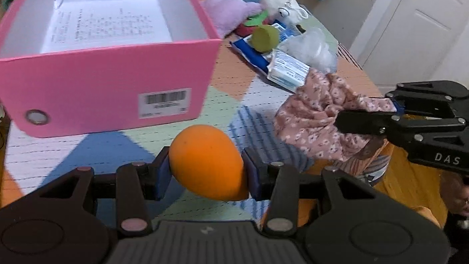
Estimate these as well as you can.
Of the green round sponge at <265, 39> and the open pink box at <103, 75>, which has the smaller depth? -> open pink box
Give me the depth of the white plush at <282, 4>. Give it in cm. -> 39.6
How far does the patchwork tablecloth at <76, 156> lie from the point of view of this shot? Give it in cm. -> 21.7
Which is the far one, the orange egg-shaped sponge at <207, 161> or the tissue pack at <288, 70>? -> tissue pack
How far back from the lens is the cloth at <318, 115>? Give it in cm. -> 19.6
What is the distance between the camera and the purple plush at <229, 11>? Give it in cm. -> 36.5
